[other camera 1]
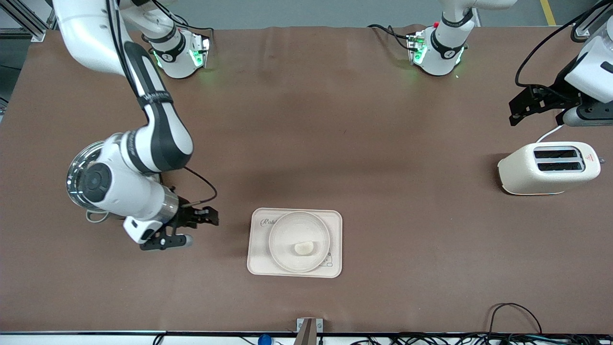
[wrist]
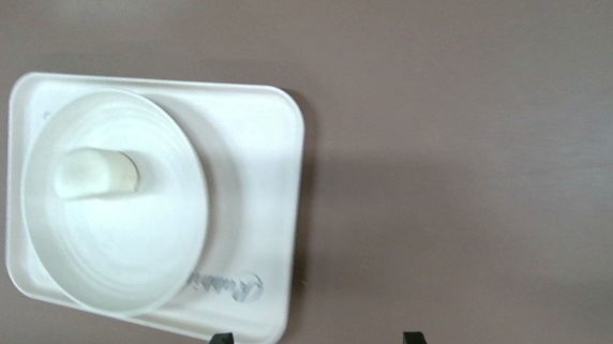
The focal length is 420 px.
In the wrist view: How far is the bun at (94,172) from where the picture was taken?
33.9 cm
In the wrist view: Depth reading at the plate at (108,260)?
39.2 cm
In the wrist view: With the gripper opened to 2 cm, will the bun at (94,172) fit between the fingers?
no
